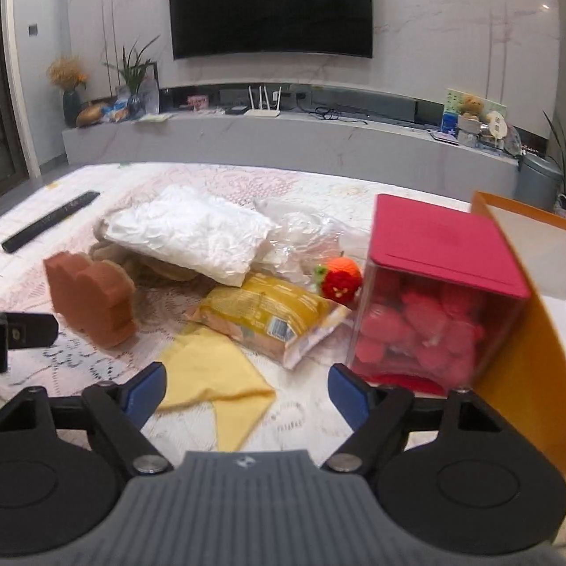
<question>Do you know how wide the yellow snack packet at (x=274, y=317) is?</question>
<answer>65 millimeters</answer>
<question>How long is the yellow snack packet at (x=274, y=317) please?</question>
<answer>97 millimeters</answer>
<question>closer one? the box at (x=434, y=319) / the yellow cloth at (x=205, y=367)</question>
<answer>the box</answer>
<question>Can you measure the yellow cloth at (x=205, y=367) to the yellow snack packet at (x=274, y=317)?</question>
<answer>66 millimeters</answer>
